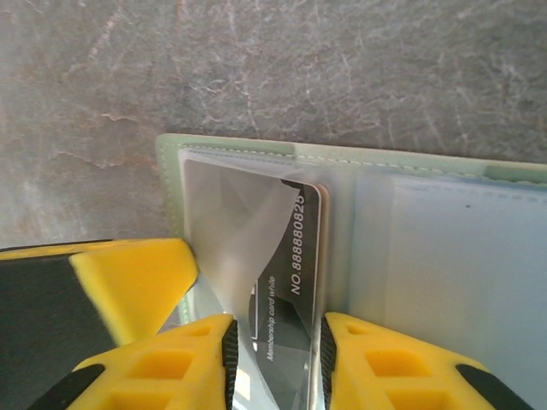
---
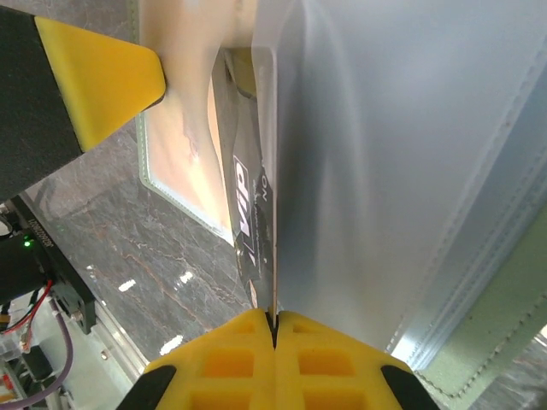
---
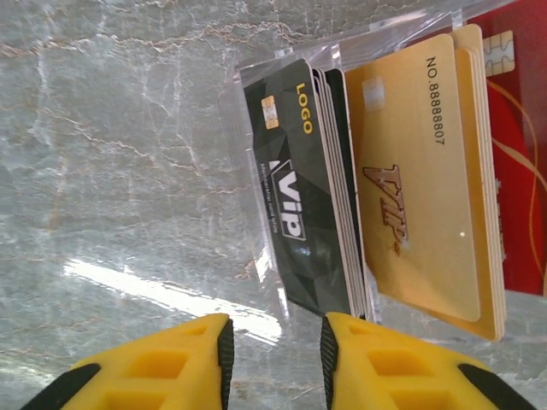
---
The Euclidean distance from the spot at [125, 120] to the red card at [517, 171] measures 16 cm.
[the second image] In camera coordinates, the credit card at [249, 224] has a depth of 10 cm.
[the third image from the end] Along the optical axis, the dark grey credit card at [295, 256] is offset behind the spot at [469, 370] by 3 cm.
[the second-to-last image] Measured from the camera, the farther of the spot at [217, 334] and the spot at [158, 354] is the spot at [158, 354].
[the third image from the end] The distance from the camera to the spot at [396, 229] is 8 cm.
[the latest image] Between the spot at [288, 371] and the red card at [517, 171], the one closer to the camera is the red card at [517, 171].
